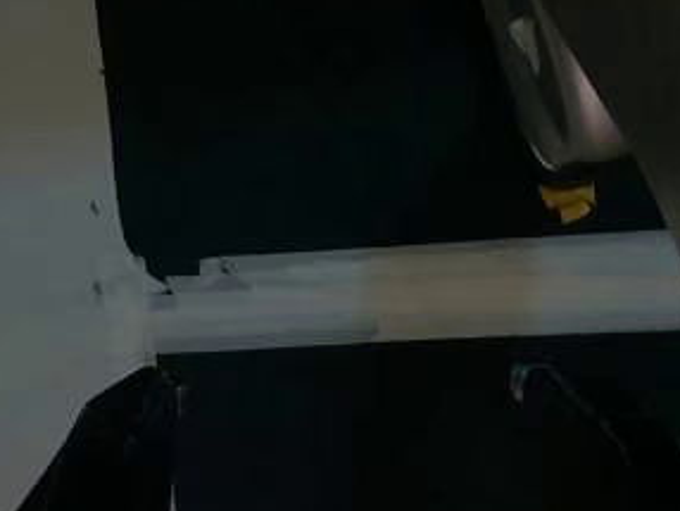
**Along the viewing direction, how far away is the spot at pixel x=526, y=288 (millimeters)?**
666

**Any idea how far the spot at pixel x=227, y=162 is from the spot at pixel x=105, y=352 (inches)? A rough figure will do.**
7

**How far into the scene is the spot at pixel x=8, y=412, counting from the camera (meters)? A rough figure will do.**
0.75

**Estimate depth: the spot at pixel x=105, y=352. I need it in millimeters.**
718

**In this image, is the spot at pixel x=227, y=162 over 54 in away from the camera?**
No

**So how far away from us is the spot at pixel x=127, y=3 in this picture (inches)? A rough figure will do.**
25

